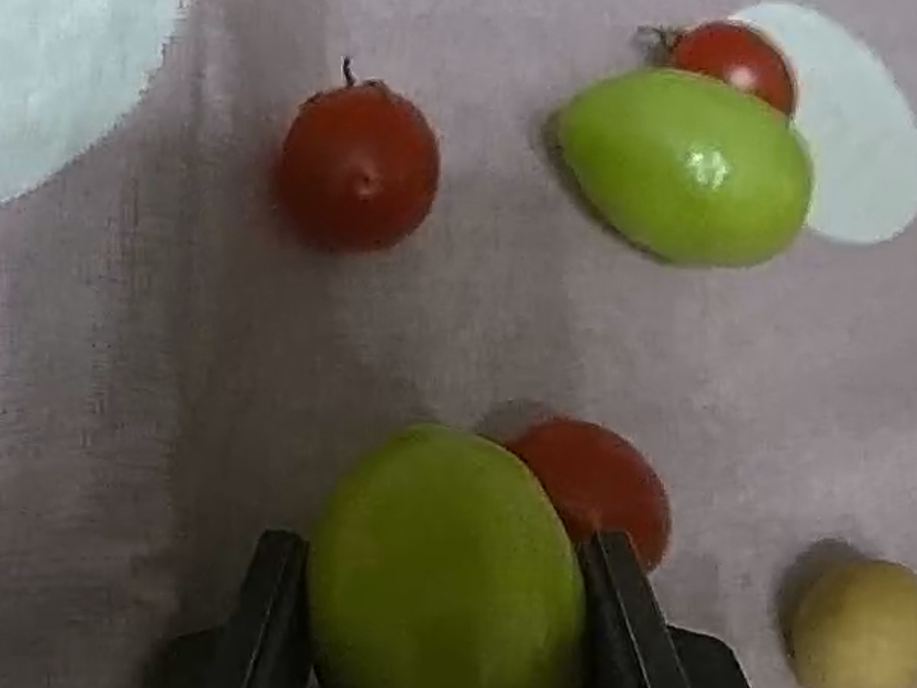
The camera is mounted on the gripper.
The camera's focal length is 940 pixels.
<question>Give me the width of the shiny red cherry tomato seen at (x=359, y=159), please.</question>
<answer>Approx. 0.027 meters</answer>
<question>For the log: distance between the shiny red cherry tomato seen at (x=359, y=159) and the dull yellowish round fruit seen at (x=864, y=623)?</question>
<answer>Approx. 0.115 meters</answer>
